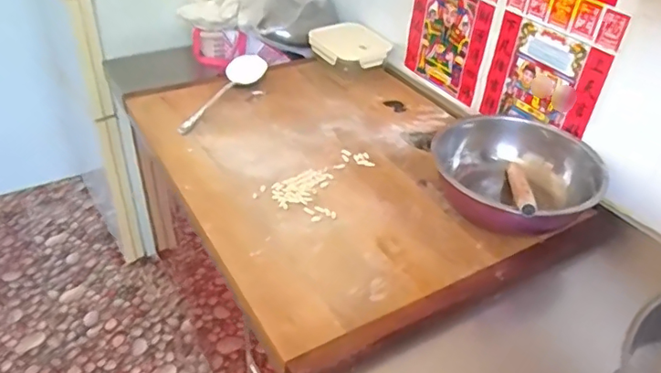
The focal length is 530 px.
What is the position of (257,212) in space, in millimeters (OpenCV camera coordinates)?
(-119, 43, 864)

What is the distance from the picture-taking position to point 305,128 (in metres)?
1.09

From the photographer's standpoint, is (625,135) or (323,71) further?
(323,71)

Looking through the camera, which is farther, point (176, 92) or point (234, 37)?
point (234, 37)

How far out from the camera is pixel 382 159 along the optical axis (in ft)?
3.32

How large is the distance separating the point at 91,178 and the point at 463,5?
6.245 feet

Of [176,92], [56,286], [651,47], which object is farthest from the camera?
[56,286]

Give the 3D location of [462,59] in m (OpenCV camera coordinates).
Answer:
(0.281, -0.269, 1.126)

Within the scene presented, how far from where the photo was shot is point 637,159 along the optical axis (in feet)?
2.75

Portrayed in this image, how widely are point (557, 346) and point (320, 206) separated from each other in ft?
1.46

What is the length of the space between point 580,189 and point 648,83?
0.19 m

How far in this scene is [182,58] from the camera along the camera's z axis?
1537 mm

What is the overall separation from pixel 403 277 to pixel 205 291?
4.078 ft

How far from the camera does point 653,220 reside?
2.759 ft

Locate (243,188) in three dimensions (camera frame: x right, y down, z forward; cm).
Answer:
(-15.0, 0.4, 90.8)

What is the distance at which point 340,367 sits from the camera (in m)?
0.65

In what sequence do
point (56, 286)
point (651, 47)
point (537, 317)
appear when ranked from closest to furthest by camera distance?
point (651, 47), point (537, 317), point (56, 286)

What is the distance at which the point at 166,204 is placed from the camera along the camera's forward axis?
1.94m

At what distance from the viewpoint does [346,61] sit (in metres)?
1.28

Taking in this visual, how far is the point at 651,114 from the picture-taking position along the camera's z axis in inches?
31.75

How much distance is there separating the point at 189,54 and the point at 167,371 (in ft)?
3.12

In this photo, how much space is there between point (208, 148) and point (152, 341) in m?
0.94

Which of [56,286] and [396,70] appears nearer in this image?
[396,70]
